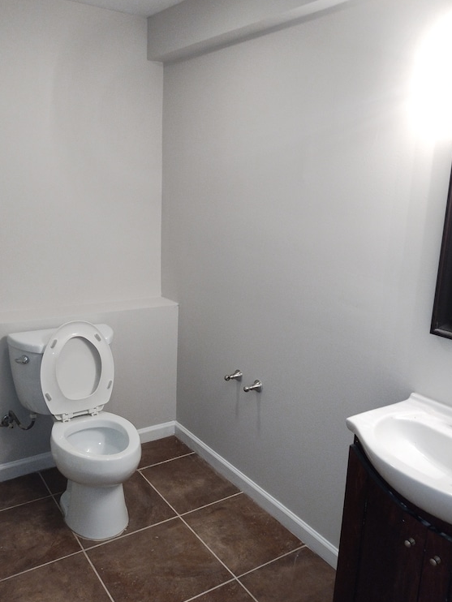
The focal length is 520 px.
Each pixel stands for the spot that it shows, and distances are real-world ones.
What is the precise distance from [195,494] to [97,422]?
2.02 feet

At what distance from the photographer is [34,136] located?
101 inches

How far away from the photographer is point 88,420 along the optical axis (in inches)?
96.5

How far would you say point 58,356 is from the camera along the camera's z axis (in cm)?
241

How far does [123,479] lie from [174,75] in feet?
6.88

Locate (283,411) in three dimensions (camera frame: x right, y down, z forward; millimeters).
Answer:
(256, 493, 2329)

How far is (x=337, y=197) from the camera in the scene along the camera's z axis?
1977 mm

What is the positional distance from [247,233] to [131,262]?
0.89 m

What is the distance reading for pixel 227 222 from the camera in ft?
8.38

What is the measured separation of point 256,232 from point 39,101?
1.28 metres

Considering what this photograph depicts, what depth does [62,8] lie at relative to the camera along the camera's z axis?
8.31ft

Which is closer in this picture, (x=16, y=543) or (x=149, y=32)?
(x=16, y=543)

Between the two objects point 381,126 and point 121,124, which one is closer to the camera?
point 381,126

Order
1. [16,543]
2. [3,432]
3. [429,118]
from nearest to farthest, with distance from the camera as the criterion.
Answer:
[429,118] < [16,543] < [3,432]

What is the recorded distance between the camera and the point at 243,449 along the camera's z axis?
8.58 feet

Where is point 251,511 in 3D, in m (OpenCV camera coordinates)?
(0.12, 1.00, 2.48)

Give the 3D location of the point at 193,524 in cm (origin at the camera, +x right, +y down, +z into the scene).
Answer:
(-15, 101, 237)

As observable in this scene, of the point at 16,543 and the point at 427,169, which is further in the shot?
the point at 16,543

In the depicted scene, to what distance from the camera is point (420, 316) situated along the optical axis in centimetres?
173

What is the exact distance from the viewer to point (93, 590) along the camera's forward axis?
6.41ft

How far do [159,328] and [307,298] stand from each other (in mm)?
1125

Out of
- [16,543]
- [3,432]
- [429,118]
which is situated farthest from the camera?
[3,432]

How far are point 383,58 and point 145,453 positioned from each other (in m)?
2.31
